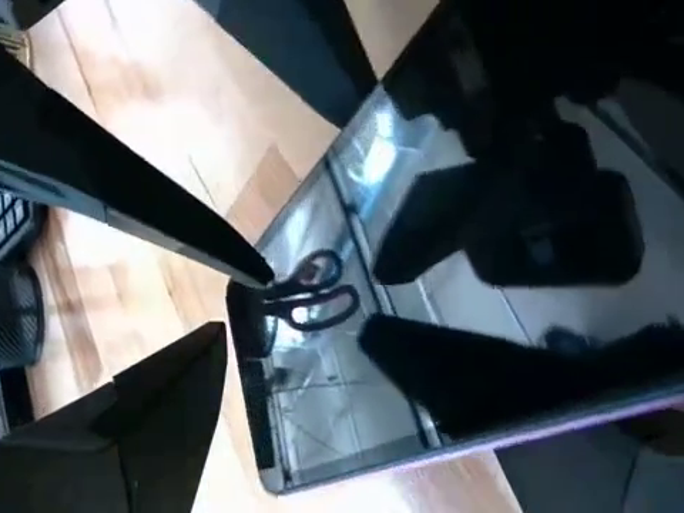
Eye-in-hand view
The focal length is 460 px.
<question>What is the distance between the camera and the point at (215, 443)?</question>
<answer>~7.4 inches</answer>
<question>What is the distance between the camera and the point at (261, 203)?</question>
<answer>~6.7 inches</answer>
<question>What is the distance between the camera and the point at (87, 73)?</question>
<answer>~11.5 inches</answer>
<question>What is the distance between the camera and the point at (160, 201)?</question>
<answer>~4.4 inches</answer>
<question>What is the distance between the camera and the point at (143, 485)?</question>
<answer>~2.3 inches</answer>
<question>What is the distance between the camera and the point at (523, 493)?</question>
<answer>~3.3 inches</answer>
